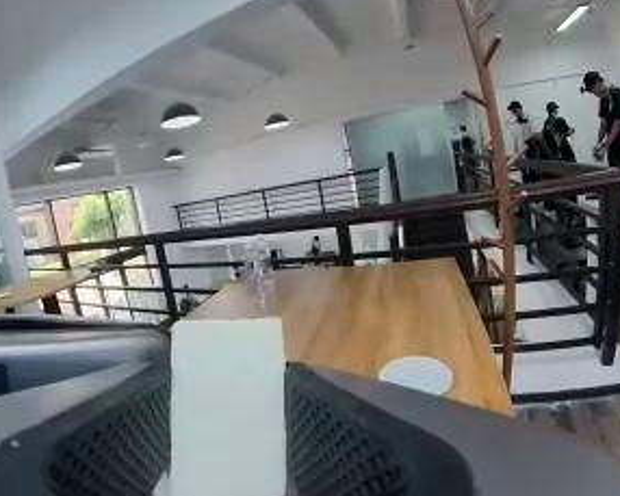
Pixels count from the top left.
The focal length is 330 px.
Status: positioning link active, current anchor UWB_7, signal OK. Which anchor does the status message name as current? The current anchor is UWB_7.
What's the range from the camera to the spot at pixel x=248, y=133? Use m. Just the number. 6.62
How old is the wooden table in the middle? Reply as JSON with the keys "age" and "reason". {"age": null, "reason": "The table's age can't be told from the photo."}
Which of the spot at pixel x=263, y=144 or the wooden table at x=371, y=315 is the shorter distance from the camera? wooden table at x=371, y=315
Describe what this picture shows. A gripper with dark textured fingers and a pale rectangular object between them is in front of a wooden table with a white disc and clear bottles on it, in a bright room with dark railings and several people standing at the right.
please estimate depth for the point at x=230, y=412
Use m. Just the number. 0.10
What's the camera depth reading for the white plate at x=415, y=377? Use m. Just the number. 0.69
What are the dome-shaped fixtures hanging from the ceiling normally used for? Lighting the room
